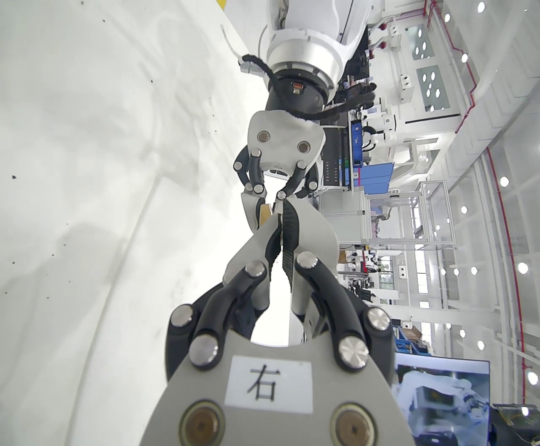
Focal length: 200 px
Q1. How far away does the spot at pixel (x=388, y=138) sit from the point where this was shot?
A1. 11.0 ft

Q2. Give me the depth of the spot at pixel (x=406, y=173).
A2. 18.2 ft

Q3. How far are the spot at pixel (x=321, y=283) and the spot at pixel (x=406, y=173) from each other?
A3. 22.0 ft

